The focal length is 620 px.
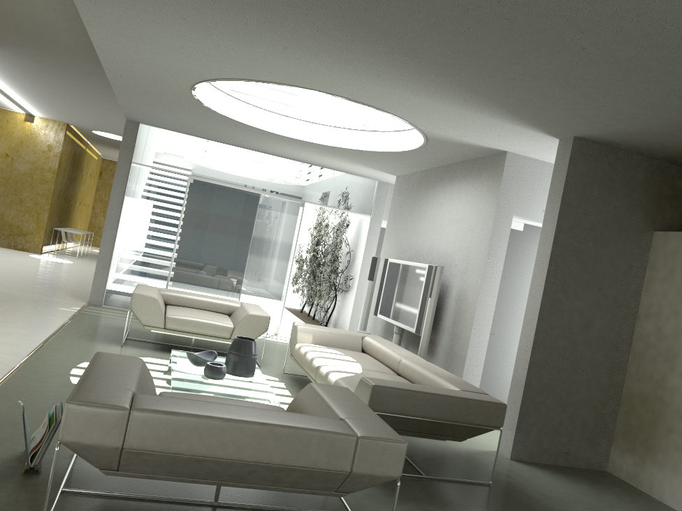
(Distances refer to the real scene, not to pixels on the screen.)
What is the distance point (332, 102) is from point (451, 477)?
13.3 ft

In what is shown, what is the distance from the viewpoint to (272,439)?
265 centimetres

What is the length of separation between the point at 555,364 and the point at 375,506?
2.33m

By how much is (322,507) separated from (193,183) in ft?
21.7

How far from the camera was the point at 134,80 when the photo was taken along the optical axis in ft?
20.6

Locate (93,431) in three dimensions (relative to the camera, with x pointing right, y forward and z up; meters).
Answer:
(-0.98, 2.46, -0.70)

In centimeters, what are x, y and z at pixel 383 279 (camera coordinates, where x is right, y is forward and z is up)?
(55, 812, -32)

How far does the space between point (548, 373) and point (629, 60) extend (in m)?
2.69

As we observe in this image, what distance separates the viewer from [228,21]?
4024 mm

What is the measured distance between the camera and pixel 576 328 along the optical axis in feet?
17.0

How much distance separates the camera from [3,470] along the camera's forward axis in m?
3.01

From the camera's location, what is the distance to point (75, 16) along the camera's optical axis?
6.55m

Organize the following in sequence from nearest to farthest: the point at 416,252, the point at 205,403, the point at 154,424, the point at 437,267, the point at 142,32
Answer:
1. the point at 154,424
2. the point at 205,403
3. the point at 142,32
4. the point at 437,267
5. the point at 416,252

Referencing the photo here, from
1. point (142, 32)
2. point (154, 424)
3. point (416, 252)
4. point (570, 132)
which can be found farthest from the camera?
point (416, 252)

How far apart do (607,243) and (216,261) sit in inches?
228

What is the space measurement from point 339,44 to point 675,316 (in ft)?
11.1

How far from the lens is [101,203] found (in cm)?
2297

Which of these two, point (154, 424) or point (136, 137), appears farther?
point (136, 137)

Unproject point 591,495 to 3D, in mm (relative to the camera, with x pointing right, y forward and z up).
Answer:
(1825, 4519, -1754)

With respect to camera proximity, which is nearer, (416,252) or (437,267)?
(437,267)

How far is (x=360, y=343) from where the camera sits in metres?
6.61

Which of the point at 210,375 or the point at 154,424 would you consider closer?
the point at 154,424

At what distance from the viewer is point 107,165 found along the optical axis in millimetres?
22980
